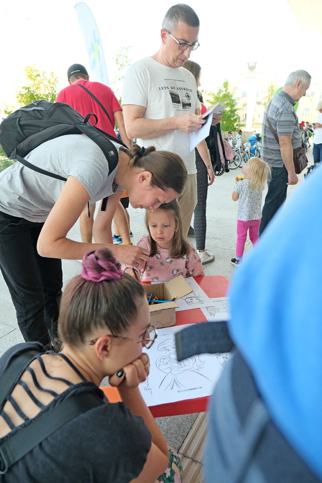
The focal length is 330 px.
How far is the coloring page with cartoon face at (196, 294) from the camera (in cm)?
147.0
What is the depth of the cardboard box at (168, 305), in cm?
137.7
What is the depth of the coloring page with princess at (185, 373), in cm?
103.0
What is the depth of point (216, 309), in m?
1.384
